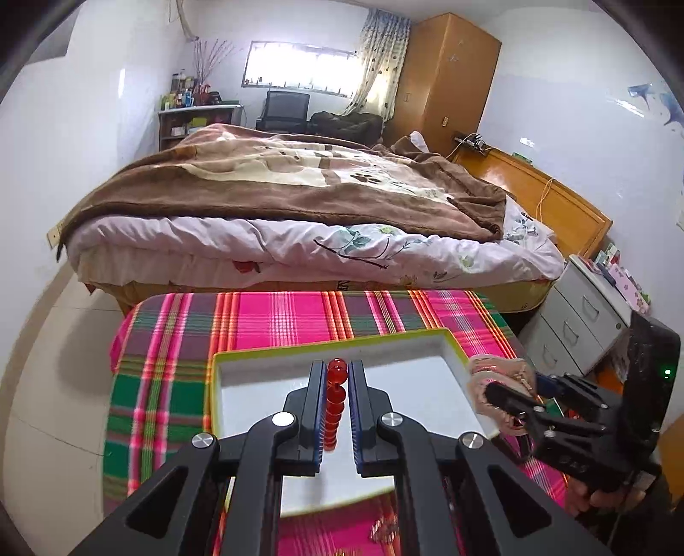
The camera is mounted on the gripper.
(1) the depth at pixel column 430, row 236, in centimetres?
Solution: About 76.9 centimetres from the camera.
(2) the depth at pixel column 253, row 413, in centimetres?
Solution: About 22.1 centimetres from the camera.
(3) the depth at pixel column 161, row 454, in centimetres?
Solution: About 16.4 centimetres from the camera.
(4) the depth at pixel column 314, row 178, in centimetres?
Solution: About 89.0 centimetres from the camera.
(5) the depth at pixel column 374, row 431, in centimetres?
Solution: About 7.8 centimetres from the camera.
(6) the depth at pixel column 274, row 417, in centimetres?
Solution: About 8.0 centimetres from the camera.
